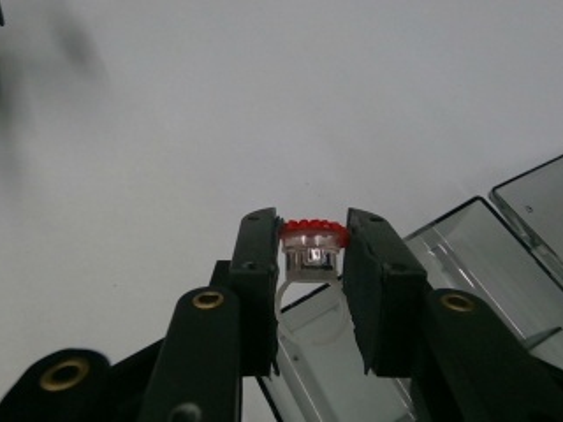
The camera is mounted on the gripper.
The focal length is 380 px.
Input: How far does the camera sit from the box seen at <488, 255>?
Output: About 19.6 cm from the camera.
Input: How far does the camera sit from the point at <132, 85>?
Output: About 28.8 cm from the camera.
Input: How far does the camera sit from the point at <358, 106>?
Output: About 25.5 cm from the camera.
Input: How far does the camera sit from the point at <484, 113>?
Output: About 24.1 cm from the camera.
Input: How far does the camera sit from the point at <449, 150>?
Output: About 23.2 cm from the camera.
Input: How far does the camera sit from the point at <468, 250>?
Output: About 20.1 cm from the camera.
